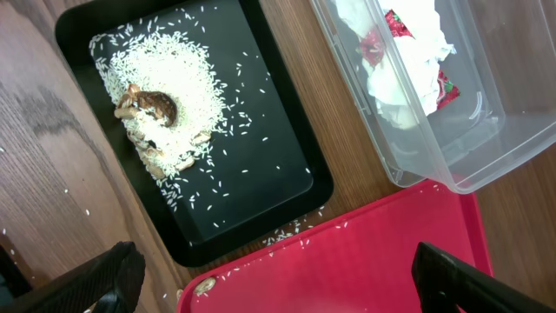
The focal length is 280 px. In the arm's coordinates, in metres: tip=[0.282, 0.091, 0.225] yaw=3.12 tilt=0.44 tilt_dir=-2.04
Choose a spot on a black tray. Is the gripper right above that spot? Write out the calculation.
Black tray: at (274, 195)
Where the gripper would land: (236, 172)
Gap right in the picture: about 0.047 m
Gap up in the picture: about -0.029 m
Picture right, in the arm's axes = (cos(yaw), sin(yaw)) = (cos(3.12), sin(3.12)) = (-1.000, 0.022)
Picture up, in the arm's axes = (-sin(yaw), cos(yaw)) = (-0.022, -1.000)
Move = gap right * picture right + gap up * picture up = 0.047 * (-1.000, 0.022) + (-0.029) * (-0.022, -1.000) = (-0.046, 0.030) m
New position = tip + move = (0.282, 0.091) + (-0.046, 0.030) = (0.236, 0.121) m
Distance to move = sqrt((-0.046)^2 + 0.030^2) = 0.055 m
Lined up (within 0.02 m)? 0.055 >= 0.02, so no
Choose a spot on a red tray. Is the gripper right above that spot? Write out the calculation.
Red tray: at (336, 269)
Where the gripper would land: (236, 172)
Gap right in the picture: about 0.130 m
Gap up in the picture: about -0.129 m
Picture right, in the arm's axes = (cos(yaw), sin(yaw)) = (cos(3.12), sin(3.12)) = (-1.000, 0.022)
Picture up, in the arm's axes = (-sin(yaw), cos(yaw)) = (-0.022, -1.000)
Move = gap right * picture right + gap up * picture up = 0.130 * (-1.000, 0.022) + (-0.129) * (-0.022, -1.000) = (-0.127, 0.132) m
New position = tip + move = (0.282, 0.091) + (-0.127, 0.132) = (0.155, 0.223) m
Distance to move = sqrt((-0.127)^2 + 0.132^2) = 0.183 m
Lined up (within 0.02 m)? 0.183 >= 0.02, so no
